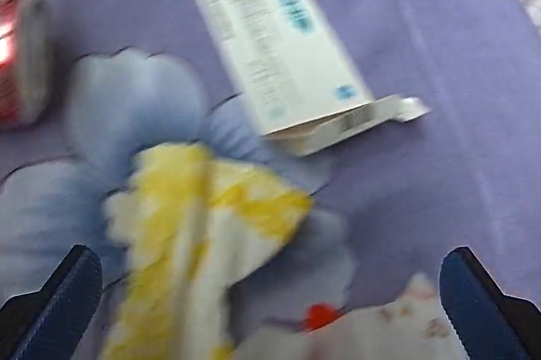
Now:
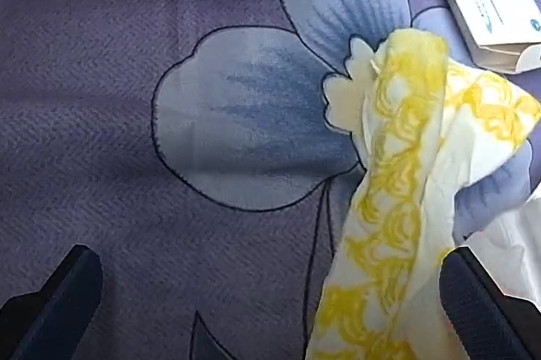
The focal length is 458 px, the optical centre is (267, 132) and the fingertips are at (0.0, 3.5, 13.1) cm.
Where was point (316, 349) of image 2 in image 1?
out of view
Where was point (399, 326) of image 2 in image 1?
out of view
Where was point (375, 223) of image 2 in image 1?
[132, 327]
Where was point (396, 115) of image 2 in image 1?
[146, 231]
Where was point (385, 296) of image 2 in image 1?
out of view
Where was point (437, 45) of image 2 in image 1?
[191, 155]
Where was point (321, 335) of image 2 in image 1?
out of view
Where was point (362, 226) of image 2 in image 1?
[122, 330]
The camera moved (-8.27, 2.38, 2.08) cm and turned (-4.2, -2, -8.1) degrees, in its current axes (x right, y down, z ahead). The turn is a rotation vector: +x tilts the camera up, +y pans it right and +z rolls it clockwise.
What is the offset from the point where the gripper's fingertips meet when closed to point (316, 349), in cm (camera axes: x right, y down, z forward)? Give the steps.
Same point in image 1: out of view, so can't triangulate
Depth ≈ 11.4 cm
Right of the camera ≈ 1.3 cm
Down from the camera ≈ 5.9 cm
From the fingertips = (right, down, depth) - fingertips = (1.3, 5.9, 11.4) - (0.0, 3.5, 13.1) = (1.3, 2.4, -1.7) cm
Is that point where the fingertips would close? no
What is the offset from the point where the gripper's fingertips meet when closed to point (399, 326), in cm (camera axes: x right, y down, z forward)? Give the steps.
Same point in image 1: out of view, so can't triangulate
Depth ≈ 11.5 cm
Right of the camera ≈ 3.7 cm
Down from the camera ≈ 5.4 cm
From the fingertips = (right, down, depth) - fingertips = (3.7, 5.4, 11.5) - (0.0, 3.5, 13.1) = (3.7, 1.9, -1.6) cm
Is that point where the fingertips would close? maybe
